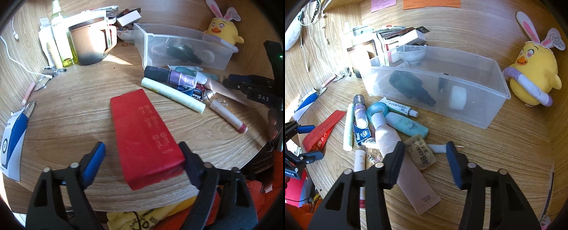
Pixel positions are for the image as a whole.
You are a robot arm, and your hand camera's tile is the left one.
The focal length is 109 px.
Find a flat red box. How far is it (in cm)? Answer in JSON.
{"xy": [143, 134], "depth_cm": 10.3}
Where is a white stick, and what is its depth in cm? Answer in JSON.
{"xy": [173, 95], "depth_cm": 15.5}
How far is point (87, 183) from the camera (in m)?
0.060
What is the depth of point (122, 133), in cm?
10.7
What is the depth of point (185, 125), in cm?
13.9
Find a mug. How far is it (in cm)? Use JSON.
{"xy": [88, 46], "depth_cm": 18.8}
